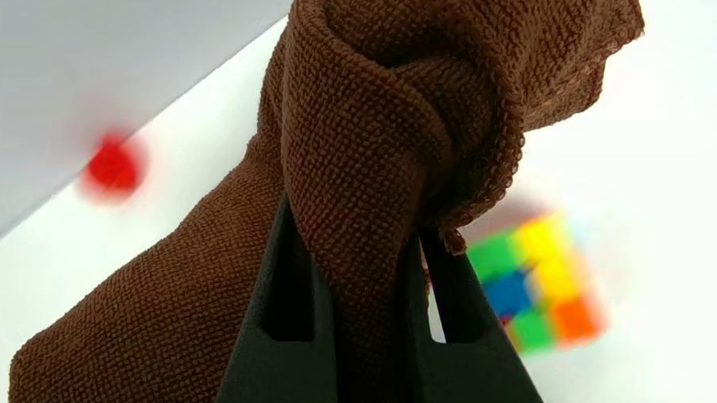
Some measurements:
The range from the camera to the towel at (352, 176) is 0.10 meters.
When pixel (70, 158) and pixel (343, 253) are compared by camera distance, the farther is pixel (70, 158).
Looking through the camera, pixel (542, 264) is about 0.26 meters away.
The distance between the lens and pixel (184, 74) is 0.42 meters.
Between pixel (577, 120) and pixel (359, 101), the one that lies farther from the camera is pixel (577, 120).
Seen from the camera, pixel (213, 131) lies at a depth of 0.42 meters.
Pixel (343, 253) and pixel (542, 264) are 0.19 meters apart.
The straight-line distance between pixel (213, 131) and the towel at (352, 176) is 0.35 meters.
